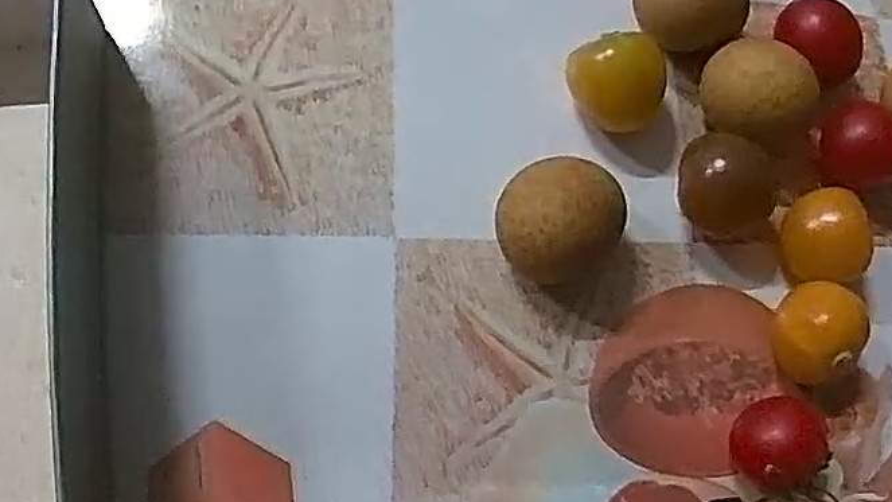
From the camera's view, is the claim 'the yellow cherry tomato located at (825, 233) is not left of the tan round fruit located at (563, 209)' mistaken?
No
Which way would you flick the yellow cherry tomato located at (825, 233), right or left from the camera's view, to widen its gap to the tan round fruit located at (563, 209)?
Right
